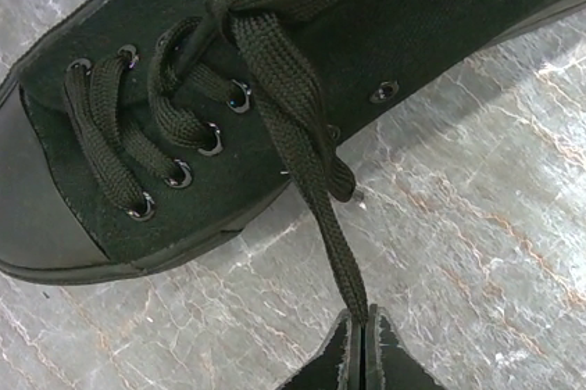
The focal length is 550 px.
Keeping the shoe visible while masking the toe cap at pixel 20,222, from which side of the image should a card slide in: left or right? left
With pixel x growing to the right, is the shoe's x-coordinate larger or smaller than the gripper's in the camera image? smaller
If the toe cap at pixel 20,222 slid a bit leftward in the camera's view, would the room between it and the gripper become smaller or larger? larger
